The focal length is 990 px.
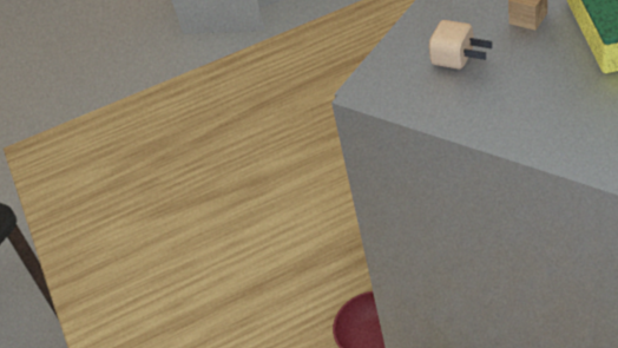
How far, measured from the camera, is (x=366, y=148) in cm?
72.8

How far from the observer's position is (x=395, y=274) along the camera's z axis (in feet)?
2.724

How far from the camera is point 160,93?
1521 mm

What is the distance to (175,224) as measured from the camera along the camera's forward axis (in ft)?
4.352

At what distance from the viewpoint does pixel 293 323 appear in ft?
3.871

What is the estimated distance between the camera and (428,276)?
2.633 feet

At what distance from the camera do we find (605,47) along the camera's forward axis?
0.667 m

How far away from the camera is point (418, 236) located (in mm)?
770
